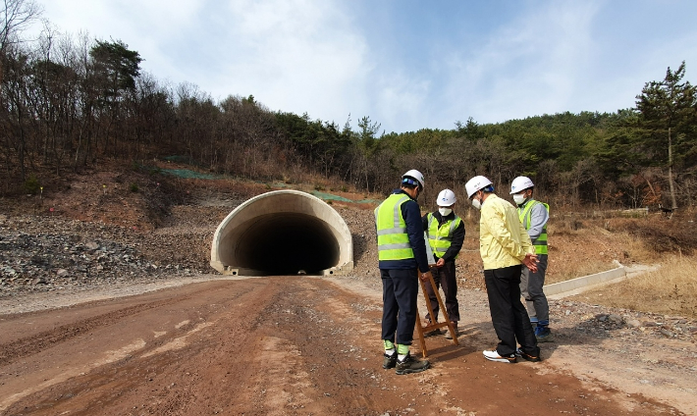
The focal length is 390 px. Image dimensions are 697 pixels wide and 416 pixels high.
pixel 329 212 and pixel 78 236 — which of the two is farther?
pixel 329 212

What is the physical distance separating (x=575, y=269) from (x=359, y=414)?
47.5 feet

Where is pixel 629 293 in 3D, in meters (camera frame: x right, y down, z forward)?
(5.80, 1.77, 7.96)

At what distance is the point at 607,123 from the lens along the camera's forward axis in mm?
49219

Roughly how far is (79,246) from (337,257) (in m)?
11.3

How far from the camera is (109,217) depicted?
17469 millimetres

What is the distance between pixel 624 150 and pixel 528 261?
1450 inches

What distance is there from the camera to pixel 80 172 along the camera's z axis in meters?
21.3

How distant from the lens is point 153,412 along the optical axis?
2.66 metres

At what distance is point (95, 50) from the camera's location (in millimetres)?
27641

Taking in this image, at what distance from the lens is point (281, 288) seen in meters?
10.1

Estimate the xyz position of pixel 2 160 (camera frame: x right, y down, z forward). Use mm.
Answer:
(-17484, -2406, 19516)

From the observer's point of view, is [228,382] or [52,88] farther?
[52,88]

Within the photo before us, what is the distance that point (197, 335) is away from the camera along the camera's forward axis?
4.88 m

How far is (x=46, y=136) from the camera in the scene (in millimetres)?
21875

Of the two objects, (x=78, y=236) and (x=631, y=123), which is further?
(x=631, y=123)

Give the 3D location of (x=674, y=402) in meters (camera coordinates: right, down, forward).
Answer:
(2.16, 1.29, 2.55)

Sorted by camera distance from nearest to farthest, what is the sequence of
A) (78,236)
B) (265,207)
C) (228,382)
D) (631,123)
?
(228,382) → (78,236) → (265,207) → (631,123)

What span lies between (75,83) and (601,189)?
40993mm

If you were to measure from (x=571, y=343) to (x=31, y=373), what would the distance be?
210 inches

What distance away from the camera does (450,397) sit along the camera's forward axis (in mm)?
2801

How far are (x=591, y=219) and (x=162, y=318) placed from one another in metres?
26.3

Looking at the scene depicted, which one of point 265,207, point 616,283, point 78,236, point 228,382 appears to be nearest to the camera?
point 228,382
